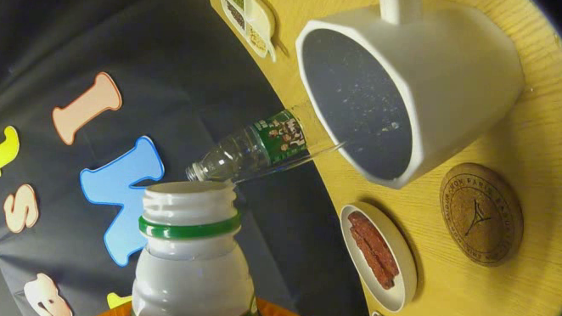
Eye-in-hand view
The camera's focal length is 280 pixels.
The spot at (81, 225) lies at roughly 70.1 cm from the camera.
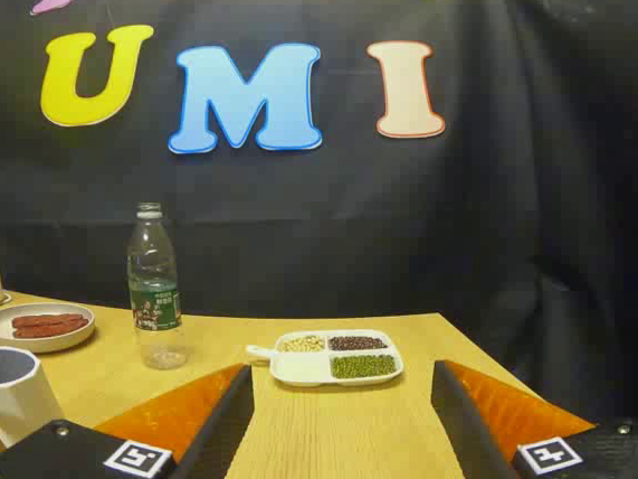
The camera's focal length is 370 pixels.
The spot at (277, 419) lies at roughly 29.2 cm from the camera.
